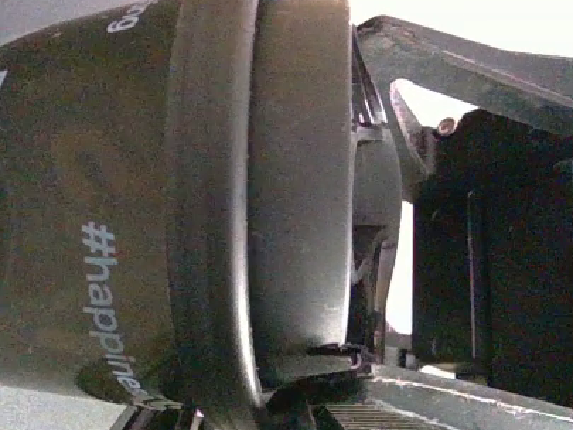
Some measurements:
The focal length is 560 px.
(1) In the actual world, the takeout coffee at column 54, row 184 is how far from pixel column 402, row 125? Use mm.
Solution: 94mm
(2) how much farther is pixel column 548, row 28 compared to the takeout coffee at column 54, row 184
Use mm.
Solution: 599mm
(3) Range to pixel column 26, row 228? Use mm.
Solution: 80mm
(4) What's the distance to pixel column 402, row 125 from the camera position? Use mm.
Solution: 145mm
